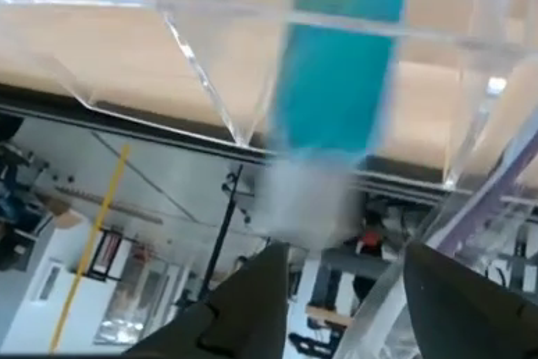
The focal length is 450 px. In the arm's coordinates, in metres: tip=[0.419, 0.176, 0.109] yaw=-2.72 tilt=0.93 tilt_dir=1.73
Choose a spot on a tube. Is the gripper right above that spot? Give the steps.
Tube: at (344, 50)
Going straight down, the gripper lands at: (384, 130)
Gap right in the picture ≈ -0.017 m
Gap up in the picture ≈ 0.006 m
Picture right, in the arm's axes = (cos(yaw), sin(yaw)) = (cos(-2.72), sin(-2.72)) = (-0.912, -0.409)
Picture up, in the arm's axes = (-sin(yaw), cos(yaw)) = (0.409, -0.912)
Move = gap right * picture right + gap up * picture up = -0.017 * (-0.912, -0.409) + 0.006 * (0.409, -0.912) = (0.018, 0.001) m
Target = tip + move = (0.419, 0.176) + (0.018, 0.001) = (0.437, 0.177) m
Distance to move = sqrt(0.018^2 + 0.001^2) = 0.018 m
Lined up (within 0.02 m)? 0.018 < 0.02, so yes
